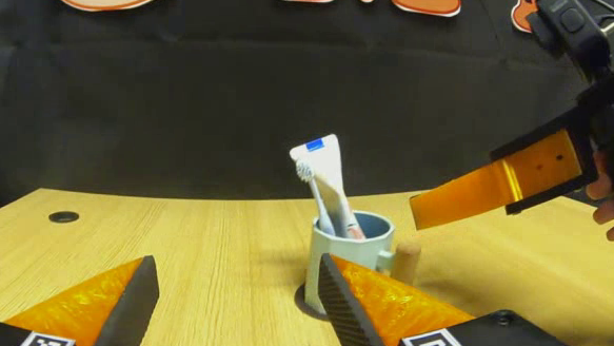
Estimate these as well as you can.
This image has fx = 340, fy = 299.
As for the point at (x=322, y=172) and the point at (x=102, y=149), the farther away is the point at (x=102, y=149).
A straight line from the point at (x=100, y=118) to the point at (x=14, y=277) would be 0.34m long.
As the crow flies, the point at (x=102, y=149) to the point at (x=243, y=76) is 0.30m.
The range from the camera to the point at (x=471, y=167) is 0.72m.
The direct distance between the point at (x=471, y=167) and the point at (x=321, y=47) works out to 0.46m.
